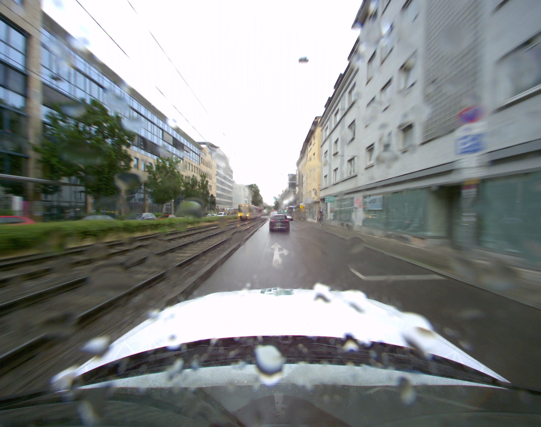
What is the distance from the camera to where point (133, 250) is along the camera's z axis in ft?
27.0

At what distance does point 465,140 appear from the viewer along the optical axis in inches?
187

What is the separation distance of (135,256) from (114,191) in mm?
17020

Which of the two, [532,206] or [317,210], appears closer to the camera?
[532,206]

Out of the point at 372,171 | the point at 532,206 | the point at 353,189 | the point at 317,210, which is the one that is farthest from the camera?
the point at 317,210

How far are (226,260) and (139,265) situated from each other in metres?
2.57

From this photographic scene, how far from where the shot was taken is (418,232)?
878 cm

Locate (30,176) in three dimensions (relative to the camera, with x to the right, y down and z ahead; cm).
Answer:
(-2020, -297, 1680)

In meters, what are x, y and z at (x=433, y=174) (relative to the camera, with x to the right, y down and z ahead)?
(6.25, -1.46, 7.96)

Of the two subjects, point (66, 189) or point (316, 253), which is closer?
point (316, 253)

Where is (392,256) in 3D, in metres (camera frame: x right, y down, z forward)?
(4.09, 1.52, 7.00)

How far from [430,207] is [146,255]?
1148 cm

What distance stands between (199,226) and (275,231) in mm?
9348

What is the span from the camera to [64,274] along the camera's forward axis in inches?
201

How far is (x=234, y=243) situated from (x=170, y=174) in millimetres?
25334

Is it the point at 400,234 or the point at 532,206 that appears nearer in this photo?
the point at 532,206

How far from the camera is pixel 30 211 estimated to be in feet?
55.2

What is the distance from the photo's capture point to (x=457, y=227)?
26.5 feet

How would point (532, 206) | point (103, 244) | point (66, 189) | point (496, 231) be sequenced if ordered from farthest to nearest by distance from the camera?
1. point (66, 189)
2. point (103, 244)
3. point (496, 231)
4. point (532, 206)

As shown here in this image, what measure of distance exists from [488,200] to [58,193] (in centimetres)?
2965

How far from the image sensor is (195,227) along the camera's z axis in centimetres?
2018

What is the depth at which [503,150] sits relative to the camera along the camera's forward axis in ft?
17.5

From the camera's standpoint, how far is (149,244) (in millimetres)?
10505
